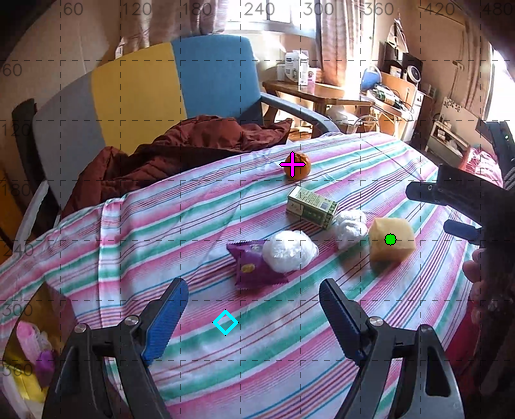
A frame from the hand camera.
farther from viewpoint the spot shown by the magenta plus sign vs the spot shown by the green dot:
The spot shown by the magenta plus sign
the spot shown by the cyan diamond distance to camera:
190 mm
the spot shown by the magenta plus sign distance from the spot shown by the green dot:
204 mm
